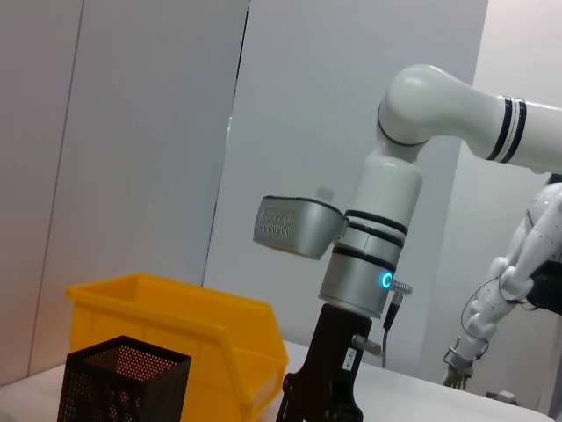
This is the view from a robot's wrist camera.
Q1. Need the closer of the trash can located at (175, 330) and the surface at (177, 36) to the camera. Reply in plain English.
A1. In this photo, of the trash can located at (175, 330) and the surface at (177, 36), the one closer to the camera is the trash can located at (175, 330).

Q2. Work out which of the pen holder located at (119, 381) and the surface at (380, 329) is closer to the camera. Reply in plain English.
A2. Between the pen holder located at (119, 381) and the surface at (380, 329), the lens is nearest to the pen holder located at (119, 381).

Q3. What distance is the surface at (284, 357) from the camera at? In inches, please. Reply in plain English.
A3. Measured from the camera, the surface at (284, 357) is 24.6 in away.

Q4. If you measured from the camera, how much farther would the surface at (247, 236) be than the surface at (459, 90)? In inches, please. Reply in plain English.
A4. Seen from the camera, the surface at (247, 236) lies further off than the surface at (459, 90) by about 19.3 in.

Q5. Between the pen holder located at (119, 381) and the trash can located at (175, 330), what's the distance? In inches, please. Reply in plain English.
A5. The 3D distance between the pen holder located at (119, 381) and the trash can located at (175, 330) comes to 5.3 in.

